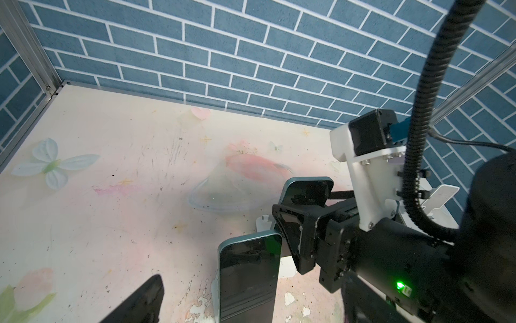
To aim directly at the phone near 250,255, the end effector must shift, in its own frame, down.
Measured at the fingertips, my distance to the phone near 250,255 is 91 mm.
